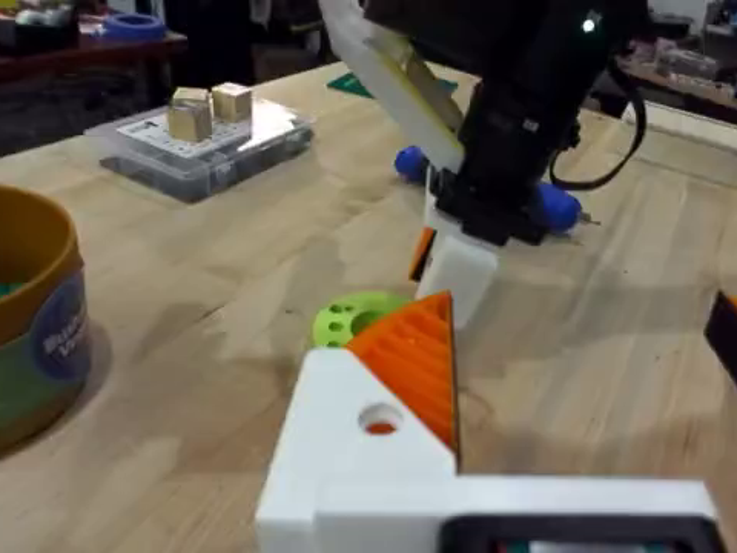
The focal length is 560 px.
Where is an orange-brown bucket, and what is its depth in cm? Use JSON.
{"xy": [11, 338], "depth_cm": 26.4}
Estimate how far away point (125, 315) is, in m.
0.39
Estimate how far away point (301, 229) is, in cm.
51.4
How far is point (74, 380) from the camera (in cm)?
31.7
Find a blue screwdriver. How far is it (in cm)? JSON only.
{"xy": [558, 208], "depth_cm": 56.9}
